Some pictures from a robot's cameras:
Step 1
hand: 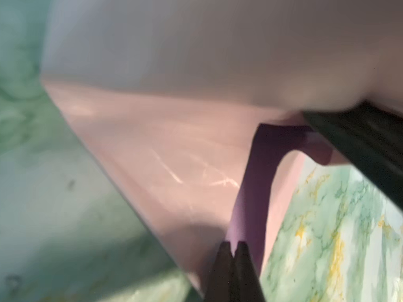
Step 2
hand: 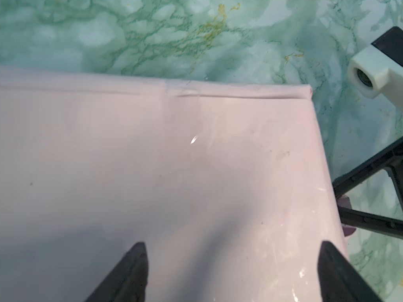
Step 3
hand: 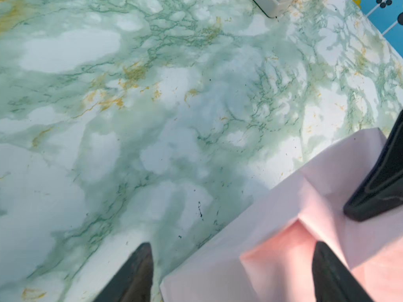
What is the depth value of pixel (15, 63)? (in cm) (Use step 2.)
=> That's 18.9 cm.
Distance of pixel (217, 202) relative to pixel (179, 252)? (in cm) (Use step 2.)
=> It comes to 2.6 cm.
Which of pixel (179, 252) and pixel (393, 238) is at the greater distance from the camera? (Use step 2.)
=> Probably pixel (393, 238).
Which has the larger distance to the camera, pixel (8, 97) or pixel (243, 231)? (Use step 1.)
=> Pixel (243, 231) is further away.
